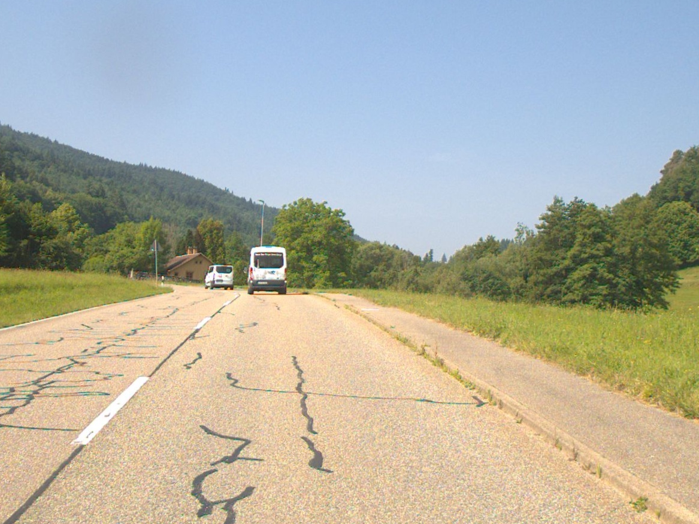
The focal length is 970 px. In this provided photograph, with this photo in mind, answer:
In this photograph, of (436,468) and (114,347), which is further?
(114,347)

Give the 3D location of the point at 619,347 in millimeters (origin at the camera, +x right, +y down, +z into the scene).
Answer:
(3470, 1049, 12703)

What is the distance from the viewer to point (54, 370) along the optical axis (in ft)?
39.0

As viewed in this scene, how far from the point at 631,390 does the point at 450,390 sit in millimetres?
1887

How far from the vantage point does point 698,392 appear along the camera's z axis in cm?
902

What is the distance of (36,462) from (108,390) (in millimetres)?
3532

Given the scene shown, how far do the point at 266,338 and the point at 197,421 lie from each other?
854 centimetres

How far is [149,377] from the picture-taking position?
11.2 m

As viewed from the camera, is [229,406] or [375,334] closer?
[229,406]

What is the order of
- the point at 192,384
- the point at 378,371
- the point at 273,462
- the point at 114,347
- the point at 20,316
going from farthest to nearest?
the point at 20,316 > the point at 114,347 > the point at 378,371 > the point at 192,384 > the point at 273,462

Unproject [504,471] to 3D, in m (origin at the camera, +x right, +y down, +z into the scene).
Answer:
(1.09, 1.40, 6.91)

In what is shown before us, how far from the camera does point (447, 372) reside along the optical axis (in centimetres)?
1229

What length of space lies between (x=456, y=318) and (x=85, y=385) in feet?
34.6

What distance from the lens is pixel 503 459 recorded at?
726 cm

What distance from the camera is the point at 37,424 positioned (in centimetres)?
810

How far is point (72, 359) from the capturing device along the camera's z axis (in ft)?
43.5

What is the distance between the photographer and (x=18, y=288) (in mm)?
28670

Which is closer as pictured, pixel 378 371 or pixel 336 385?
pixel 336 385

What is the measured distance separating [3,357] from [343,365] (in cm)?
483

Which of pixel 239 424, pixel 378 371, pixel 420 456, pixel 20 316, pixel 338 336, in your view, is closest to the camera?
pixel 420 456

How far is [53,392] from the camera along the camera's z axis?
10.0m

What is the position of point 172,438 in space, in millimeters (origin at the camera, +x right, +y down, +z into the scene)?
(-1418, 1345, 7722)

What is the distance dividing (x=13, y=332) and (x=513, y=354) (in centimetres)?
959
